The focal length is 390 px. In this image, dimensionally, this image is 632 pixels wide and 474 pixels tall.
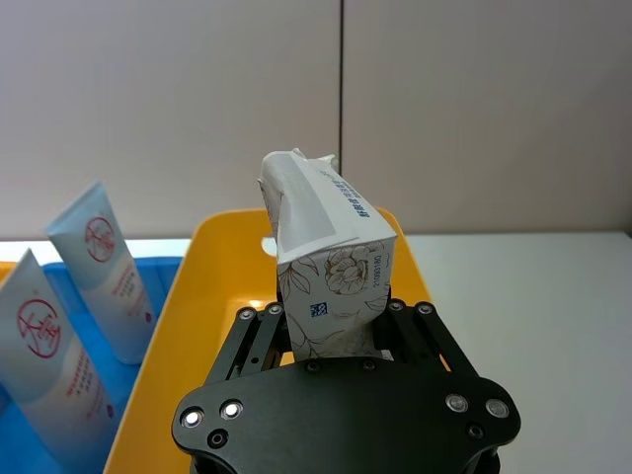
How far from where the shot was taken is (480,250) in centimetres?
53.2

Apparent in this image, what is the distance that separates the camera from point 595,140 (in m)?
0.46

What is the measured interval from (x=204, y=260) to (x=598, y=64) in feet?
1.56

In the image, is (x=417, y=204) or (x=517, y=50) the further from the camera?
(x=417, y=204)

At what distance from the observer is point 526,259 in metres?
0.50

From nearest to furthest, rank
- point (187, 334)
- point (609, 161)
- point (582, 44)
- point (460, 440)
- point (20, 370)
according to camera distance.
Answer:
point (460, 440) → point (20, 370) → point (187, 334) → point (582, 44) → point (609, 161)

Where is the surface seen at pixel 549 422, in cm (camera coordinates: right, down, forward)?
(19.7, 16.0, 32.6)

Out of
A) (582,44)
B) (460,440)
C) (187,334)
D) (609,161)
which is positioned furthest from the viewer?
(609,161)

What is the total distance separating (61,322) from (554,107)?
53.0 cm

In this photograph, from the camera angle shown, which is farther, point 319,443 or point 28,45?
point 28,45

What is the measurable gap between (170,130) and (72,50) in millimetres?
130

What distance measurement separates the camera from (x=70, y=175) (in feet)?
1.71

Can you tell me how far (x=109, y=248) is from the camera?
326 mm

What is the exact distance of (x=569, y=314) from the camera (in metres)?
0.42

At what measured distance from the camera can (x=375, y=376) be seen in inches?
4.58

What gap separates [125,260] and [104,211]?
5.0 centimetres

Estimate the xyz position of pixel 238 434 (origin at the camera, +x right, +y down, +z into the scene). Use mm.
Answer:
(-21, 54, 104)

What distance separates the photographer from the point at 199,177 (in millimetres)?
524

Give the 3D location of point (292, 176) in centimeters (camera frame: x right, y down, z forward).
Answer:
(-0.9, -2.2, 14.6)

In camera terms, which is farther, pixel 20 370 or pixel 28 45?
pixel 28 45

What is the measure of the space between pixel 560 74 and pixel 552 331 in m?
0.28

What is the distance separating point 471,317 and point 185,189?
0.40 meters

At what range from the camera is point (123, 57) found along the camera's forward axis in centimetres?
43.6
